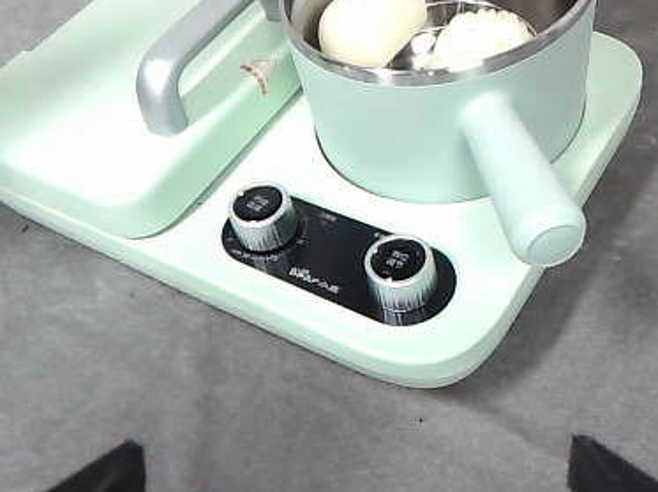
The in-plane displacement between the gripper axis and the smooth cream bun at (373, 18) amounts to 0.4 in to the right and 1.8 in up.
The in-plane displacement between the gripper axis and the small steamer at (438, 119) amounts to 1.5 in to the right and 0.2 in up.
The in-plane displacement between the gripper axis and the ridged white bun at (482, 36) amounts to 2.5 in to the right and 1.5 in up.
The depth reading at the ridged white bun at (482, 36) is 15.6 in.
